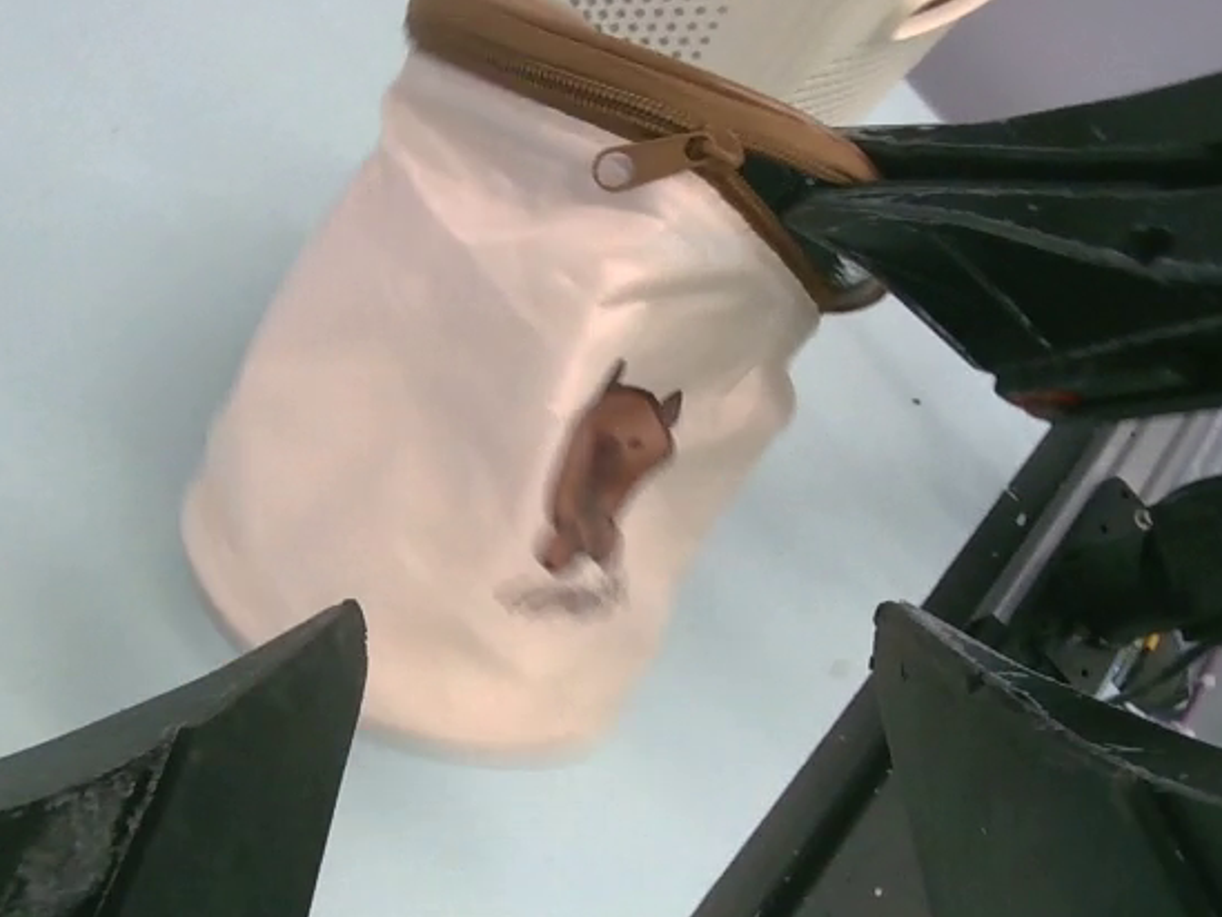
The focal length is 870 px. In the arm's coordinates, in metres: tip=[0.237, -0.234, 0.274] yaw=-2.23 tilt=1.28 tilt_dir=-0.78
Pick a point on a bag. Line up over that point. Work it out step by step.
Bag: at (513, 388)
Spot straight below the gripper: (463, 728)
Offset right in the picture ≈ -0.007 m (measured parallel to the ground, though from here the point appears right of the landing spot)
Offset up in the picture ≈ 0.076 m
Picture right, in the arm's axes = (cos(yaw), sin(yaw)) = (cos(-2.23), sin(-2.23)) = (-0.612, -0.790)
Picture up, in the arm's axes = (-sin(yaw), cos(yaw)) = (0.790, -0.612)
Move = offset right × picture right + offset up × picture up = -0.007 × (-0.612, -0.790) + 0.076 × (0.790, -0.612) = (0.064, -0.041) m
Goal = tip + move = (0.237, -0.234) + (0.064, -0.041) = (0.301, -0.275) m
Length of the move = √(0.064² + (-0.041)²) = 0.076 m
Lined up to begin with (within 0.02 m)? 0.076 ≥ 0.02, so no
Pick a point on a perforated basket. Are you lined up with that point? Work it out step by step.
Perforated basket: at (824, 47)
Spot straight below the gripper: (463, 728)
Offset right in the picture ≈ 0.164 m
Offset up in the picture ≈ 0.351 m
Picture right, in the arm's axes = (cos(yaw), sin(yaw)) = (cos(-2.23), sin(-2.23)) = (-0.612, -0.790)
Picture up, in the arm's axes = (-sin(yaw), cos(yaw)) = (0.790, -0.612)
Move = offset right × picture right + offset up × picture up = 0.164 × (-0.612, -0.790) + 0.351 × (0.790, -0.612) = (0.177, -0.344) m
Goal = tip + move = (0.237, -0.234) + (0.177, -0.344) = (0.414, -0.578) m
Length of the move = √(0.177² + (-0.344)²) = 0.387 m
Lined up (within 0.02 m)? 0.387 ≥ 0.02, so no
